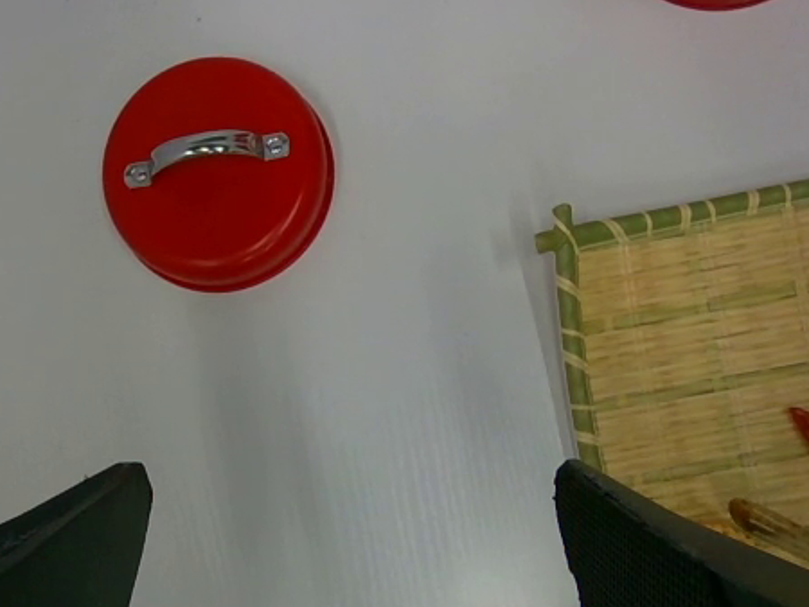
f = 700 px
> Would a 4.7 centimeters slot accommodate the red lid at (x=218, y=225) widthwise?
no
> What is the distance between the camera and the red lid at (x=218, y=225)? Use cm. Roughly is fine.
32 centimeters
